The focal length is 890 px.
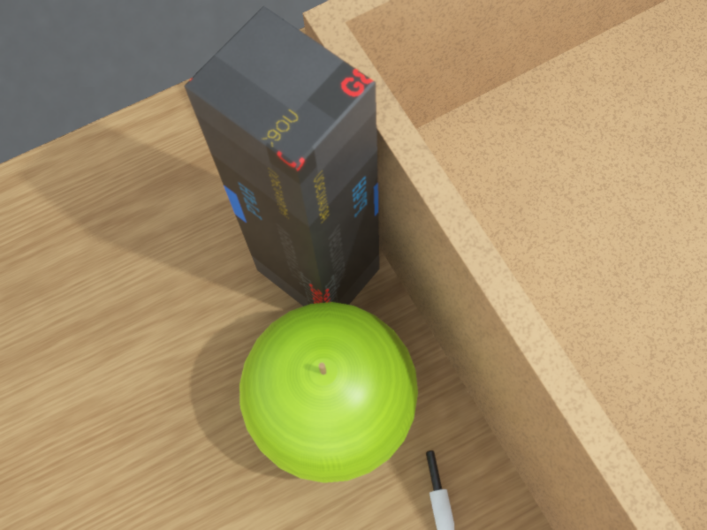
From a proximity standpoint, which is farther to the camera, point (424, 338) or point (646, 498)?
point (424, 338)

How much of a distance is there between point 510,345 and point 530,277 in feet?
0.421

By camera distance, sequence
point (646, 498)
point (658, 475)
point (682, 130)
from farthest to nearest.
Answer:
point (682, 130), point (658, 475), point (646, 498)

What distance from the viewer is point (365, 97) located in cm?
27.8

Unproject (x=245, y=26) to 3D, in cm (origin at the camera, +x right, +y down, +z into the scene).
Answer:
(-3.5, -7.7, 28.5)

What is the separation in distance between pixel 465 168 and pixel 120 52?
0.599 metres

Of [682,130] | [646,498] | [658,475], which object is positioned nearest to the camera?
[646,498]

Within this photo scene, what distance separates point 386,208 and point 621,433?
14.8cm

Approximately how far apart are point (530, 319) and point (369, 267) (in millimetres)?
129

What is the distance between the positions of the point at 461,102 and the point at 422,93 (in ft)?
0.128

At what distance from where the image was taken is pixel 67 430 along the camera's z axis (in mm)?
414

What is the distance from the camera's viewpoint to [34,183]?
0.460m

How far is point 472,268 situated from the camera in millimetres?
308

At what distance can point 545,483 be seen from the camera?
1.182ft

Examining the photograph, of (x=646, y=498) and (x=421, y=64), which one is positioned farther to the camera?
(x=421, y=64)

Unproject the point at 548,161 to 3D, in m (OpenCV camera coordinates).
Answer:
(0.099, -0.053, 0.450)

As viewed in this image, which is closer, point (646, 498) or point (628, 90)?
point (646, 498)

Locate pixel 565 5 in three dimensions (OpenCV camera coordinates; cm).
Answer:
(10.2, -12.5, 42.7)

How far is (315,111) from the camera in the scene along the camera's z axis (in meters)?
0.273

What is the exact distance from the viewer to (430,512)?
0.395m

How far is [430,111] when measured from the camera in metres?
0.451

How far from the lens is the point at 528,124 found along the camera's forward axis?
458 mm

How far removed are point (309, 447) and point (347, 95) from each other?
14.5 centimetres
